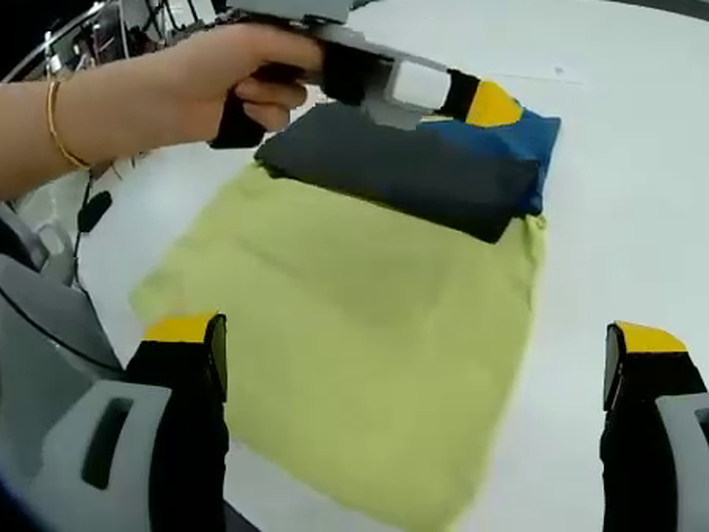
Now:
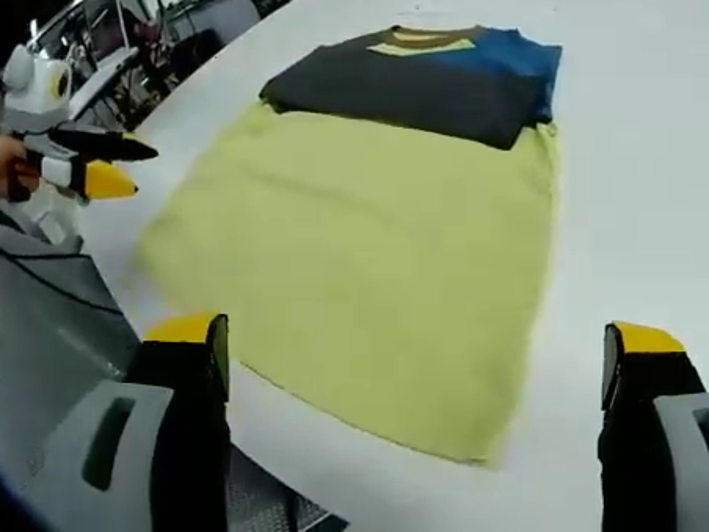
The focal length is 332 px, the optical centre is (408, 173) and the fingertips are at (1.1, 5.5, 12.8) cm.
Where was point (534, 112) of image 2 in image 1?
[525, 201]
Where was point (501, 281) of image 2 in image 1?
[471, 383]
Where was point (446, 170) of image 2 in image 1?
[430, 263]
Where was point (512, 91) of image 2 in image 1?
[505, 176]
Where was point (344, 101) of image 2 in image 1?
[337, 174]
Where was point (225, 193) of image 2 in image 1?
[217, 260]
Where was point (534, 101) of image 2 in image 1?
[526, 188]
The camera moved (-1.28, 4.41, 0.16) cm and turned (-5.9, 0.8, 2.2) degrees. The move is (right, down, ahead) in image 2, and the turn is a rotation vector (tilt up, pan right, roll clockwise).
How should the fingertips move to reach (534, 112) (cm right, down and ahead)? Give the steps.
Match in image 1: (525, 201)
Lens distortion: too large to triangulate
Depth ≈ 25.8 cm
Right of the camera ≈ 10.4 cm
Down from the camera ≈ -5.1 cm
From the fingertips = (right, down, depth) − fingertips = (10.4, -5.1, 25.8) − (1.1, 5.5, 12.8) = (9.3, -10.6, 13.0) cm
Between the fingers? no
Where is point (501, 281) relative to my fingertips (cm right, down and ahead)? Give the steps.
Match in image 1: (471, 383)
Lens distortion: too large to triangulate
Depth ≈ 18.0 cm
Right of the camera ≈ 5.4 cm
Down from the camera ≈ 6.3 cm
From the fingertips = (right, down, depth) − fingertips = (5.4, 6.3, 18.0) − (1.1, 5.5, 12.8) = (4.3, 0.8, 5.2) cm
Between the fingers? no
